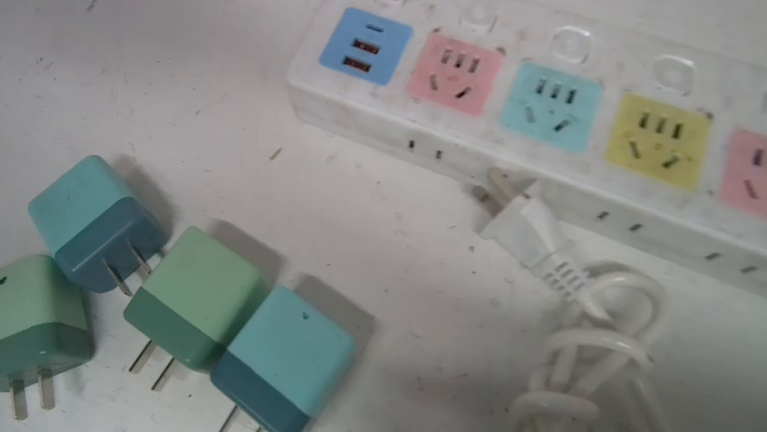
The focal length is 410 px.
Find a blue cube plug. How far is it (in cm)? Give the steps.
Position in the image: (289, 356)
Edge pixels: (241, 330), (329, 399)
Span in the image = √((329 − 241)² + (399 − 330)²) = 112 px
Actual span ≈ 4.2 cm
Depth = focal length × actual span ÷ span in the image = 410 × 4.2 ÷ 112 = 15.4 cm
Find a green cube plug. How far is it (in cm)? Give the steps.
Position in the image: (196, 293)
Edge pixels: (155, 267), (238, 331)
Span in the image = √((238 − 155)² + (331 − 267)²) = 105 px
Actual span ≈ 4.3 cm
Depth = focal length × actual span ÷ span in the image = 410 × 4.3 ÷ 105 = 16.8 cm
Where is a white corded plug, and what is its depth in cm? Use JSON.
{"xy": [517, 218], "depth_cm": 16.3}
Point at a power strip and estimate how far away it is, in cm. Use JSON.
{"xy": [664, 233], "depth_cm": 16.2}
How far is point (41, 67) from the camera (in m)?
0.24
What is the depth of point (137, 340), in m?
0.19
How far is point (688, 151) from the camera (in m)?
0.16
